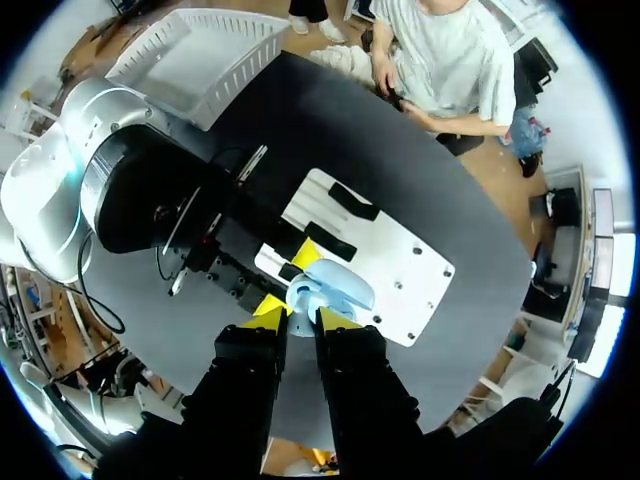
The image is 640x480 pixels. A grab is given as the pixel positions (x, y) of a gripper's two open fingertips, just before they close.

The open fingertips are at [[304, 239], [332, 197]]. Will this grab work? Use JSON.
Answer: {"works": false, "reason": "finger_hits_object"}

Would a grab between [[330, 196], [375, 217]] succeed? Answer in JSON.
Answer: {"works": false, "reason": "finger_hits_object"}

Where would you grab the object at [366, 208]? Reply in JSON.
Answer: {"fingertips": [[341, 217], [357, 191]]}

